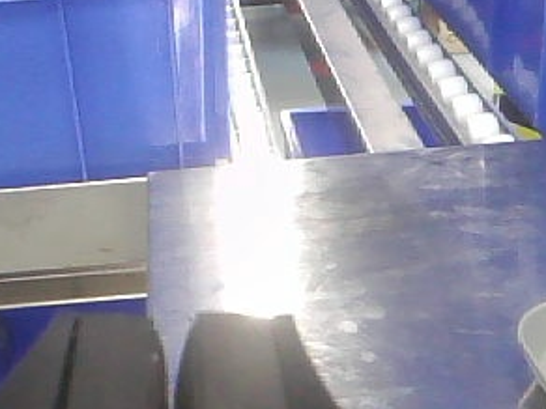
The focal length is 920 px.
Seen from the camera, point (131, 120) lies at a depth of 59.8 cm.
Of point (51, 245) and point (457, 120), the one nearer the lens is point (51, 245).
Point (30, 142) and point (27, 267) sit about 10.3 cm from each other.
Looking at point (154, 38) and point (6, 267), what sits nearer the lens is point (154, 38).
The depth of point (30, 142) is 59.8 cm.
